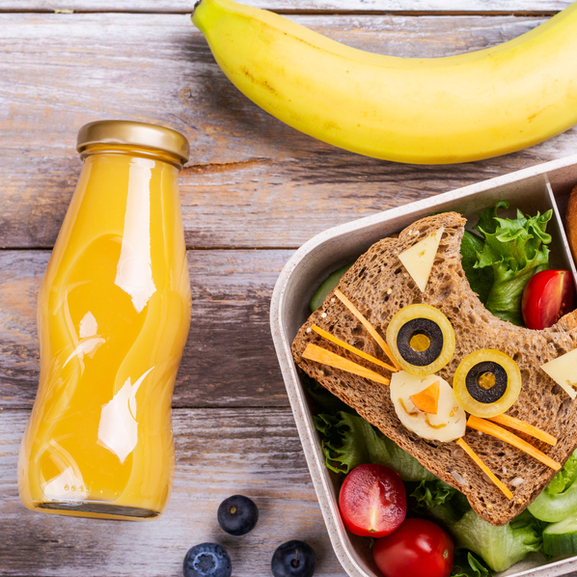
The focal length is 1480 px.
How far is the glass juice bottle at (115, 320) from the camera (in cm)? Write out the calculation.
Edges: (133, 122), (90, 516)
True size ≈ 13.7 cm
Size in pixels = √((133 - 90)² + (516 - 122)²) = 396 px
Distance from the camera = focal length × true size / size in pixels = 1480 × 13.7 / 396 = 51.2 cm
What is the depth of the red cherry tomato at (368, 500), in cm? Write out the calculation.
Edges: (372, 463), (372, 537)
True size ≈ 2.6 cm
Size in pixels = 537 - 463 = 74 px
Distance from the camera = focal length × true size / size in pixels = 1480 × 2.6 / 74 = 52.0 cm
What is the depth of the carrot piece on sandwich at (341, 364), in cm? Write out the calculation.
Edges: (302, 352), (389, 381)
True size ≈ 3.2 cm
Size in pixels = √((389 - 302)² + (381 - 352)²) = 92 px
Distance from the camera = focal length × true size / size in pixels = 1480 × 3.2 / 92 = 51.5 cm
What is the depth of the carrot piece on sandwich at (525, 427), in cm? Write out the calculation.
Edges: (493, 416), (556, 441)
True size ≈ 2.4 cm
Size in pixels = √((556 - 493)² + (441 - 416)²) = 68 px
Distance from the camera = focal length × true size / size in pixels = 1480 × 2.4 / 68 = 52.2 cm
